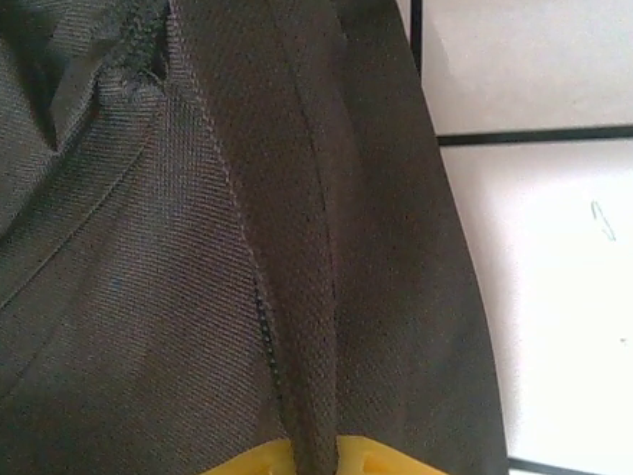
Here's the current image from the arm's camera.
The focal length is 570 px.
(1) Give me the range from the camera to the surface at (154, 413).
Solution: ~21.1 cm.
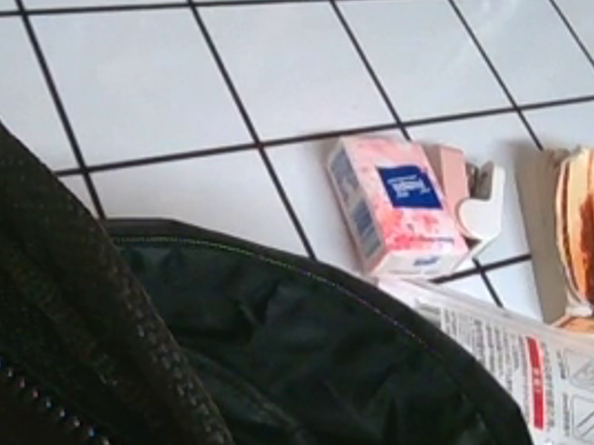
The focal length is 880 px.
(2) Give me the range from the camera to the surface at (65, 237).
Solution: ~8.6 cm.
